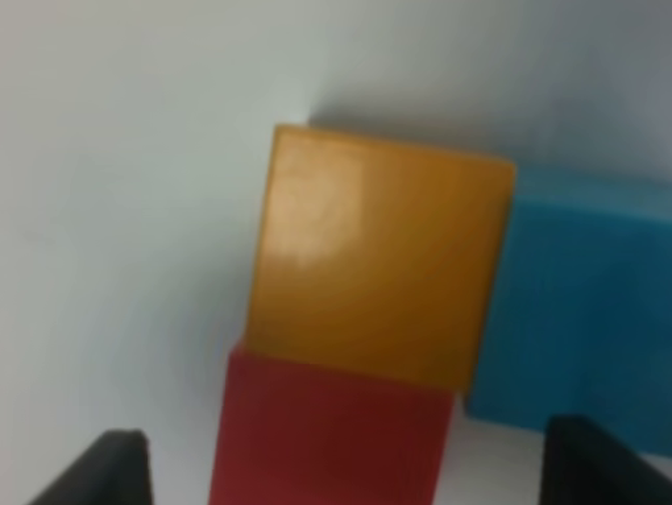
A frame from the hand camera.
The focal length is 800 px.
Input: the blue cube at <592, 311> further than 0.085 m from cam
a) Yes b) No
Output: a)
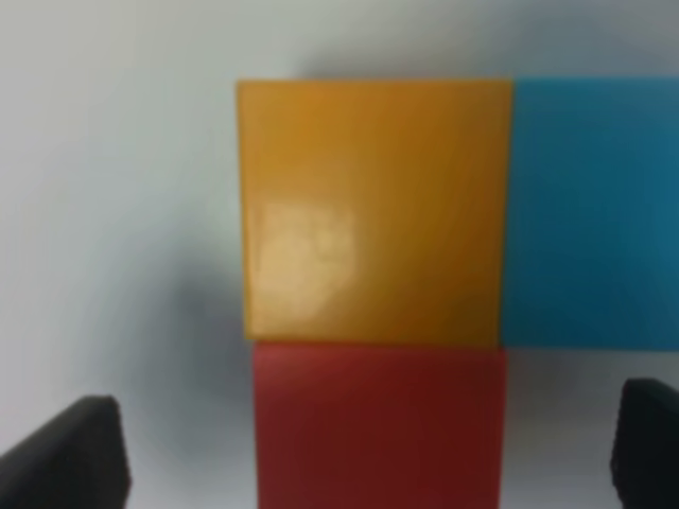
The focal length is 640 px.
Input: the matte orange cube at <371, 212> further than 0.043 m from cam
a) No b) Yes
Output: b)
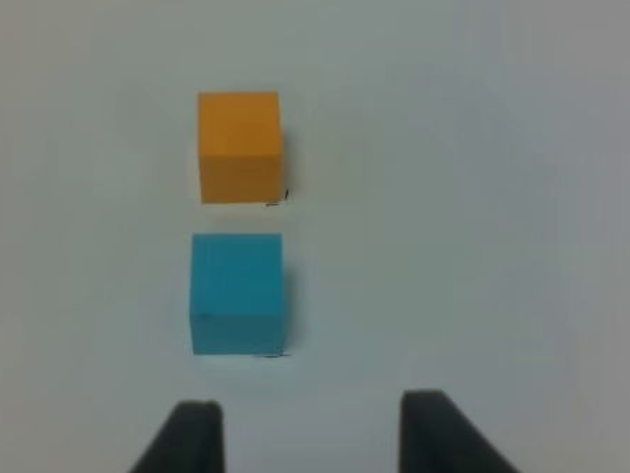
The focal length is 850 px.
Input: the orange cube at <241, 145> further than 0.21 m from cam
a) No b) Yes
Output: b)
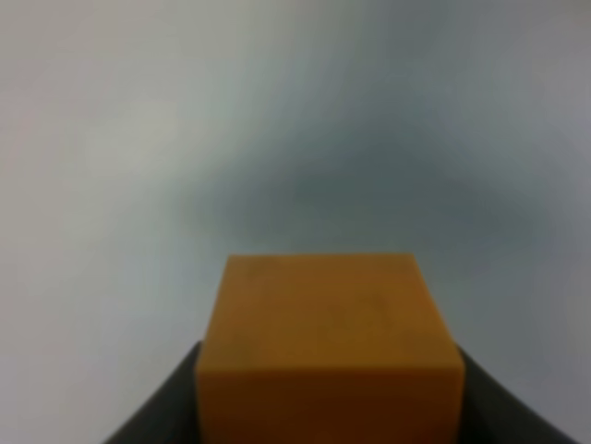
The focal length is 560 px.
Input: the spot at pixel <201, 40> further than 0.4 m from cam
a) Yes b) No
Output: b)
